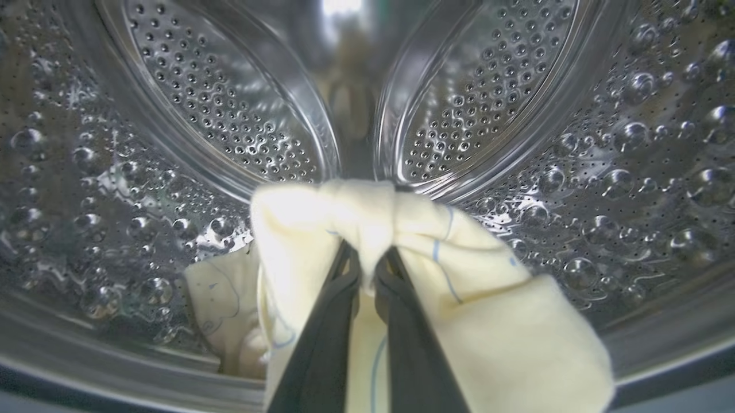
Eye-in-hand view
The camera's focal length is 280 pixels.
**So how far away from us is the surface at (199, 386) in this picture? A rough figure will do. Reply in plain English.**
The surface at (199, 386) lies at roughly 15 centimetres from the camera.

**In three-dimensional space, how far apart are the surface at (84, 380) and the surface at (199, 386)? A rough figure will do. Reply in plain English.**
As the crow flies, the surface at (84, 380) to the surface at (199, 386) is 5 centimetres.

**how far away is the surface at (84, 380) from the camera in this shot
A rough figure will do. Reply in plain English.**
Measured from the camera, the surface at (84, 380) is 12 centimetres away.

